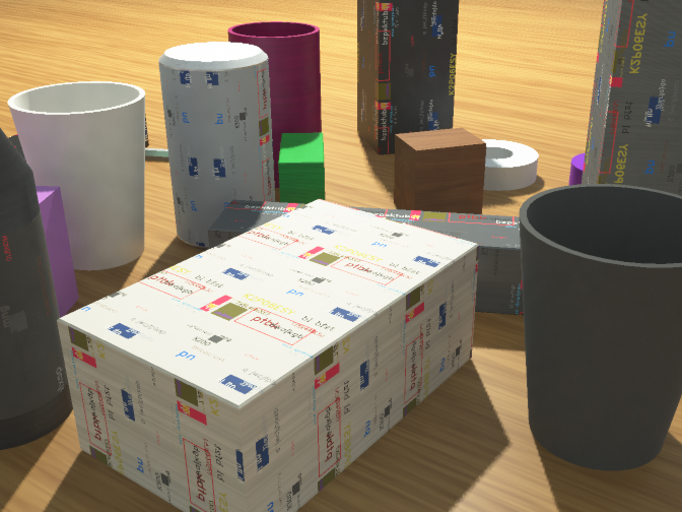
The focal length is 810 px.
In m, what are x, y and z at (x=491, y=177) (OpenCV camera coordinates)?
(0.116, -0.061, 0.619)

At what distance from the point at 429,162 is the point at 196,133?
6.27 inches

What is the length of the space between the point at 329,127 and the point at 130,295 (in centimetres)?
46.8

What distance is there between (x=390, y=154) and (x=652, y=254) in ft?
1.238

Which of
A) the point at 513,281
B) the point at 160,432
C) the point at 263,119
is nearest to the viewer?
the point at 160,432

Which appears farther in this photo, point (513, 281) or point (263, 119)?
point (263, 119)

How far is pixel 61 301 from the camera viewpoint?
45.1 cm

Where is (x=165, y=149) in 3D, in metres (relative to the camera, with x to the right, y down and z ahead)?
(-0.147, -0.089, 0.692)

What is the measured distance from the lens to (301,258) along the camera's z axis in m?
0.369

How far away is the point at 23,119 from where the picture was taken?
1.512ft

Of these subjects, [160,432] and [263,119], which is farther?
[263,119]

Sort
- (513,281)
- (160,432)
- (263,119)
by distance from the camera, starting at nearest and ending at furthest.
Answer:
(160,432)
(513,281)
(263,119)

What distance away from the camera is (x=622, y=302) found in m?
0.286

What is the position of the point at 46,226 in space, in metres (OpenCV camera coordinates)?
(-0.153, -0.016, 0.430)

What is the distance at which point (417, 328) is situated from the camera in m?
0.353

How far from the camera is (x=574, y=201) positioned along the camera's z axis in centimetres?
35.0

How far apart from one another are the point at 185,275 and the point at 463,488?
14.7 centimetres

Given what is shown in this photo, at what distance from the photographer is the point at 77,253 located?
0.500 meters

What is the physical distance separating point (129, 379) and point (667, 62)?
13.41 inches

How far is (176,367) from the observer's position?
290 millimetres

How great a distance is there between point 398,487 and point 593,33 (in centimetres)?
107.3

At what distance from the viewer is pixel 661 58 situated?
1.487 feet
